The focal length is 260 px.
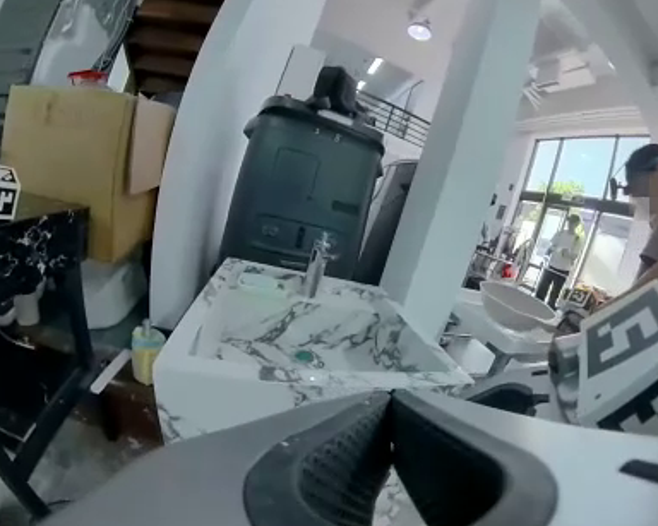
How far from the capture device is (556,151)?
4494mm

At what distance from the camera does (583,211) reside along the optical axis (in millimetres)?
3868

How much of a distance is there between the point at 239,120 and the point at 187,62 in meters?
1.444

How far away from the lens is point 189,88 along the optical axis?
729 millimetres

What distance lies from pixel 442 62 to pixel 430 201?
609.6 centimetres

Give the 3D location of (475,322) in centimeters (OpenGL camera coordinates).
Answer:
(47.1, -19.9, -73.6)

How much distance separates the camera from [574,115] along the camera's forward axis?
3553 mm

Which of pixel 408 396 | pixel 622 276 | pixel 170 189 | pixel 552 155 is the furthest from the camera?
pixel 552 155

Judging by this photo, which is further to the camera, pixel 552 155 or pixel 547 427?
pixel 552 155

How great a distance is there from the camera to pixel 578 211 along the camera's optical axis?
3987 mm

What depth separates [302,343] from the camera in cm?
66.5

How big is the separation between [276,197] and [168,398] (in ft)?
2.545

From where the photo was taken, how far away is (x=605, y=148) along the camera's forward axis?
132.18 inches

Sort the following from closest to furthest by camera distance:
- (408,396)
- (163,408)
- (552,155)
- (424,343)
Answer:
(408,396) < (163,408) < (424,343) < (552,155)

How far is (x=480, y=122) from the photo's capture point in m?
0.661

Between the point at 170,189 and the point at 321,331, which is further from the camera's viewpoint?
the point at 170,189

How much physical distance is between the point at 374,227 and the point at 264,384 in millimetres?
1238

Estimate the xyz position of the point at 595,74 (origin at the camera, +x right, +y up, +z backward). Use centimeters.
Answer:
(484.3, 383.4, -264.2)

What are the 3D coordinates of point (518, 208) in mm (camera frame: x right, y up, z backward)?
(4682, 1452, -5303)

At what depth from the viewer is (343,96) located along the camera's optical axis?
0.918 meters

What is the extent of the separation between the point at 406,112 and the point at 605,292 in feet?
18.983

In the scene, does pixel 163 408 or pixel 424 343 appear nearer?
pixel 163 408

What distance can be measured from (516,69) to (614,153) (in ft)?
20.067
